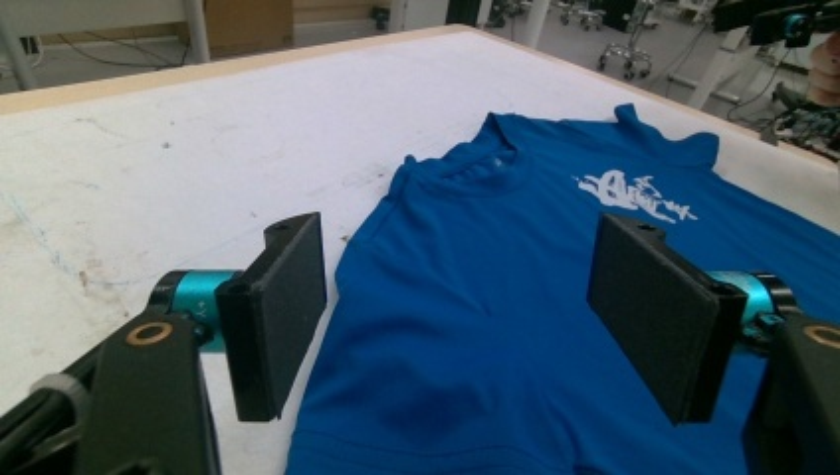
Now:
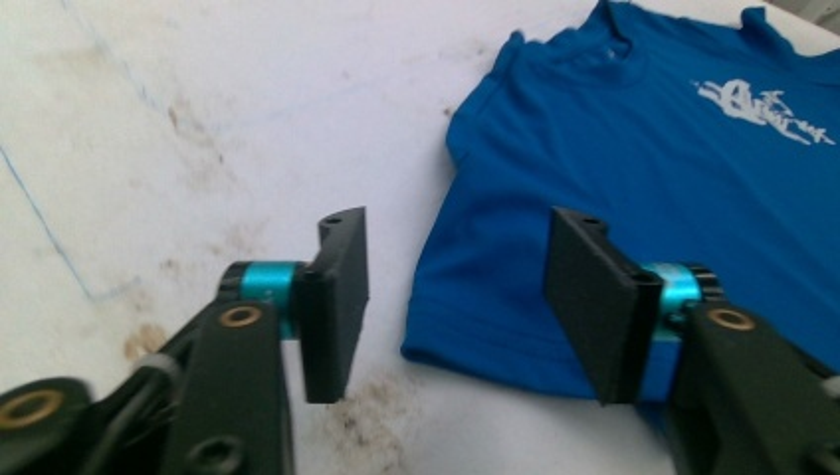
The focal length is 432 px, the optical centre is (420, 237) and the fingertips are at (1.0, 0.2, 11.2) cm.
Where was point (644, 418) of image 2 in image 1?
out of view
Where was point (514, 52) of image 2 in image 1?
[405, 175]
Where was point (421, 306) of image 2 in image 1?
[303, 439]
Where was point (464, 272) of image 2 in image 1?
[347, 400]
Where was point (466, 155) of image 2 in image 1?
[354, 283]
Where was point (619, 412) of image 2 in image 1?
out of view
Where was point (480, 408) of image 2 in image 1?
out of view
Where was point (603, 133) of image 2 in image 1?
[488, 239]
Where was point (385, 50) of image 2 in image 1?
[292, 185]
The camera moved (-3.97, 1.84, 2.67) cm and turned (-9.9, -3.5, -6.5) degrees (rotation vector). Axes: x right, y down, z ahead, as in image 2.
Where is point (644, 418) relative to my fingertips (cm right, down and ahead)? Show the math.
Same point in image 1: out of view, so can't triangulate
Depth by eye: about 14.1 cm
Right of the camera = (x - centre x) * depth / focal length = (644 - 420) * 14.1 / 432 = 7.3 cm
Down from the camera = (y - centre y) * depth / focal length = (418 - 237) * 14.1 / 432 = 5.9 cm
From the fingertips = (right, down, depth) - fingertips = (7.3, 5.9, 14.1) - (1.0, 0.2, 11.2) = (6.3, 5.7, 2.9) cm
Between the fingers? no
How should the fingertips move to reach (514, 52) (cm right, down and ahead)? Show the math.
Same point in image 1: (405, 175)
Lens distortion: small
Without the rotation = (405, 175) rotated by (9.9, 3.5, 6.5) degrees = (443, 96)
Shift in x = 443 - 514 = -71 px
Pixels from centre = 443 - 420 = 23 px
Depth = (focal length * move right - pixels from centre * move ahead) / shift = (432 * (-3.97) - 23 * 2.67) / (-71) = (-1715.04 - 61.41) / (-71) = -1776.45 / (-71) = 25.0 cm
Right of the camera: about 5.5 cm
Down from the camera: about -10.9 cm
From the fingertips = (right, down, depth) - fingertips = (5.5, -10.9, 25.0) - (1.0, 0.2, 11.2) = (4.5, -11.1, 13.8) cm
Between the fingers? no
